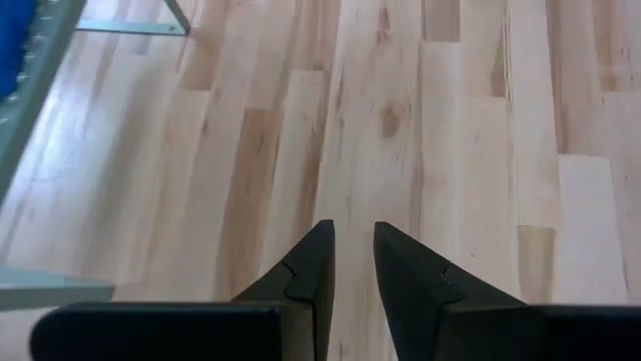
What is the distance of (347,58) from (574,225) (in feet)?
0.885

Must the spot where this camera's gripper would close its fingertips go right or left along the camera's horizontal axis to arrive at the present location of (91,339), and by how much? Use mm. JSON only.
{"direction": "left", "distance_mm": 36}

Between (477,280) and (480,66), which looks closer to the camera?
(477,280)

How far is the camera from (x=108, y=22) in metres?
0.404

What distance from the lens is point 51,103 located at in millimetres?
381

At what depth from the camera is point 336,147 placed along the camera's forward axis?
326mm

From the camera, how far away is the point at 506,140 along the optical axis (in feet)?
1.016

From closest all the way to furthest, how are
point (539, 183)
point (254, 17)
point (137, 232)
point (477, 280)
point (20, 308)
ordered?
point (477, 280) → point (20, 308) → point (539, 183) → point (137, 232) → point (254, 17)

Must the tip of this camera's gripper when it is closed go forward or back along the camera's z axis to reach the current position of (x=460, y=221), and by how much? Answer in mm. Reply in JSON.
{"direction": "forward", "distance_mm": 184}

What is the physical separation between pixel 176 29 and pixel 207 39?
0.146 ft

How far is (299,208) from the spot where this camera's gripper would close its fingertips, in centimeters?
20.7

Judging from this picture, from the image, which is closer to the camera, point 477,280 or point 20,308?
point 477,280

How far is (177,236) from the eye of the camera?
31.9 centimetres

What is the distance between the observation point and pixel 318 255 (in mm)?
79

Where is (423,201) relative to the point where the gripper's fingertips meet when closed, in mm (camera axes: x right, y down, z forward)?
(84, -3, 193)

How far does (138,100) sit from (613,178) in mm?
487

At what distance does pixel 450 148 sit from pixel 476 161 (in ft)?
0.087

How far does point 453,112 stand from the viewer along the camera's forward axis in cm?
32.3

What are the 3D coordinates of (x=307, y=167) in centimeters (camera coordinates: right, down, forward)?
(-1.4, -1.6, 32.4)

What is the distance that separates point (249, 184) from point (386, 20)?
23.6 cm

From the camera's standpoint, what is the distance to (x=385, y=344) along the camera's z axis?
273 millimetres

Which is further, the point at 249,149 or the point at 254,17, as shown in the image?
the point at 254,17

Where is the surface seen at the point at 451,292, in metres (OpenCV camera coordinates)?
(0.024, 0.021, 0.061)

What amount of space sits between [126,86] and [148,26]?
8.4 centimetres

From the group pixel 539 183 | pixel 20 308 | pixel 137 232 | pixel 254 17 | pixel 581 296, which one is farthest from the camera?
pixel 254 17

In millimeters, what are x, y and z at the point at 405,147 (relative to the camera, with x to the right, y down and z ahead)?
(81, -35, 319)

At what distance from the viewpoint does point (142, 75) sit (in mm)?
377
